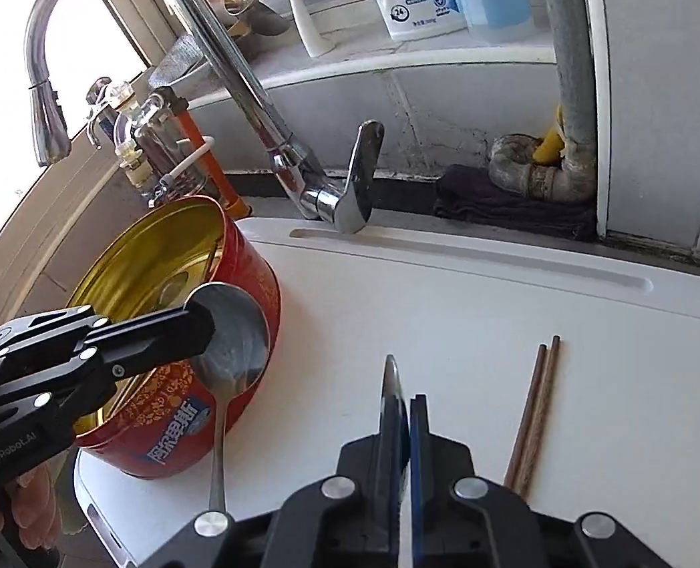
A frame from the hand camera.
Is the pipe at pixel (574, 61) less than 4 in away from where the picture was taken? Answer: No
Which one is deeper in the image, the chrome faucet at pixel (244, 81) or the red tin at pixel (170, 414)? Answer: The chrome faucet
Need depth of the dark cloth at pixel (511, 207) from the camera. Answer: Approx. 14 in
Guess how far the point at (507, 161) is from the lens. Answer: Approx. 14 in
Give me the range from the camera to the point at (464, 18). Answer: Approx. 13 in
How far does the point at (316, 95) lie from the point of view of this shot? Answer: Approx. 18 in
